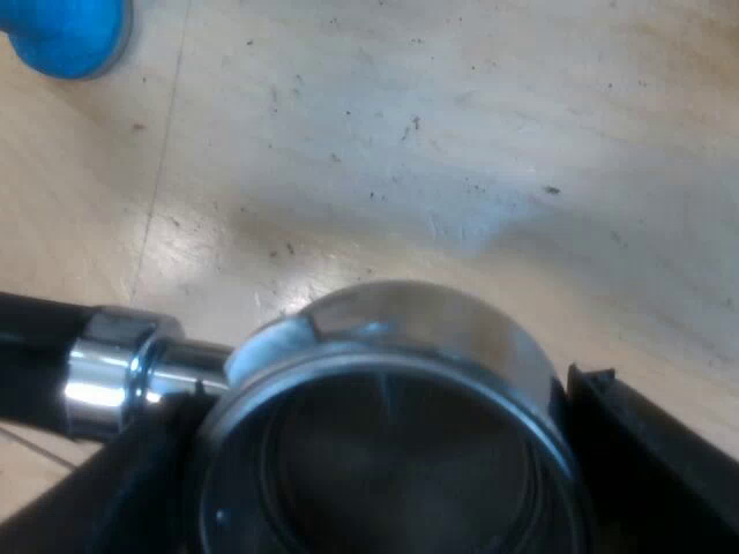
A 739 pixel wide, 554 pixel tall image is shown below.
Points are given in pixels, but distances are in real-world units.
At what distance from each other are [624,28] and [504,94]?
4.1cm

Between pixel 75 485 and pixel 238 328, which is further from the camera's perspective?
pixel 238 328

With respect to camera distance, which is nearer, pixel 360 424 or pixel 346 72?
pixel 360 424

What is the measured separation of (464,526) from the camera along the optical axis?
12.4 cm

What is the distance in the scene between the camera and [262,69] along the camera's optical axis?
260 mm

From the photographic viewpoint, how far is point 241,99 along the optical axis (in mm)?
264

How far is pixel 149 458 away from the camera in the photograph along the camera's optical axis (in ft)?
0.283

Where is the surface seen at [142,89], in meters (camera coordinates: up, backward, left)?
(0.078, -0.275, 0.092)

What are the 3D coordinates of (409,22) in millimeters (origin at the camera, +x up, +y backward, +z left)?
(91, -243, -10)

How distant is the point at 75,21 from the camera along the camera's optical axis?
0.847 ft

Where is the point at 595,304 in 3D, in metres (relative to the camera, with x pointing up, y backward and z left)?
(-0.005, -0.236, -0.072)

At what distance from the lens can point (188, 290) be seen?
0.919 ft

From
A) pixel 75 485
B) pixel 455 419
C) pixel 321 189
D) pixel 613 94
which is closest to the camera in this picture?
pixel 75 485

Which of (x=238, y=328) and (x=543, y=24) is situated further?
(x=238, y=328)

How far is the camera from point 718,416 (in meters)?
0.230

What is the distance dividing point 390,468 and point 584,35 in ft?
0.546

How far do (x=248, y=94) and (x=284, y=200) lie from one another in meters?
0.041

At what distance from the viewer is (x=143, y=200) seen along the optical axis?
28.1cm

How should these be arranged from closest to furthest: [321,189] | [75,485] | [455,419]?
[75,485], [455,419], [321,189]

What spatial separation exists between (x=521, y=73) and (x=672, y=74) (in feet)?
0.152

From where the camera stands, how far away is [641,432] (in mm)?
89

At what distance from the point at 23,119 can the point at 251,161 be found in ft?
0.341

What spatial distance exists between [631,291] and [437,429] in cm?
13.5
